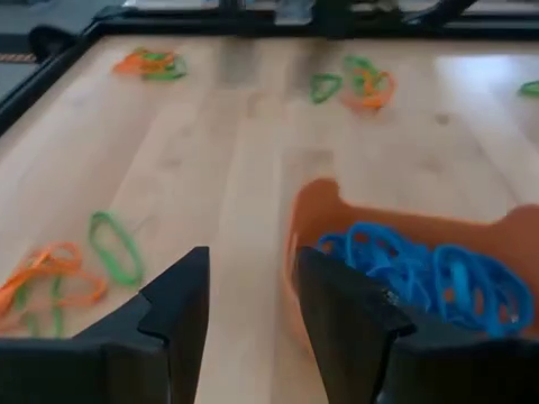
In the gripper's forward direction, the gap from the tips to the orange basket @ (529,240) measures 9.7 cm.
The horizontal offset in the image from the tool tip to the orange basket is 17.1 cm right.
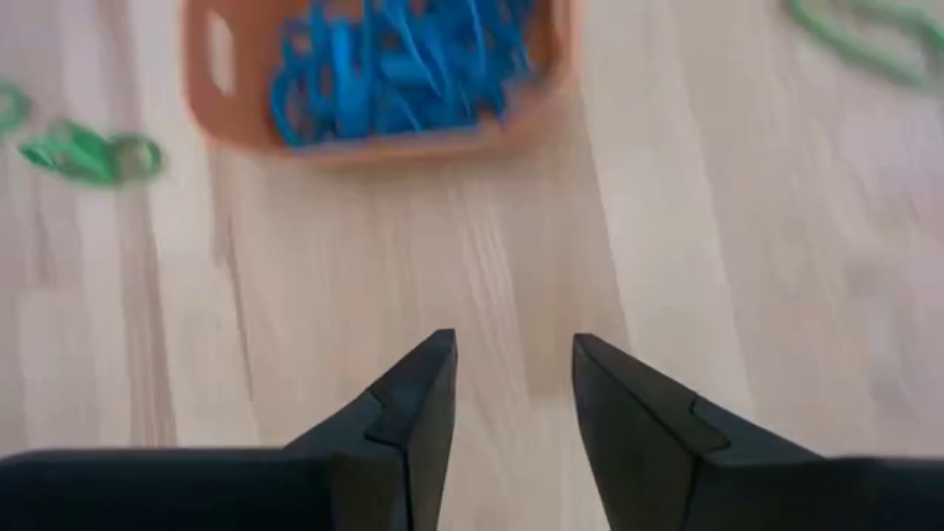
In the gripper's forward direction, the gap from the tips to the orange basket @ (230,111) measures 12.4 cm.
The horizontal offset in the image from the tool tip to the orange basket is 11.8 cm left.
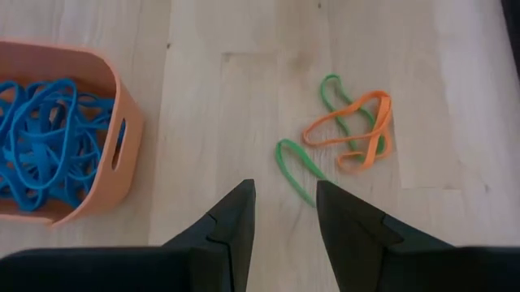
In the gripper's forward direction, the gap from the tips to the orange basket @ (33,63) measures 8.2 cm.
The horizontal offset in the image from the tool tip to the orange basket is 15.9 cm left.
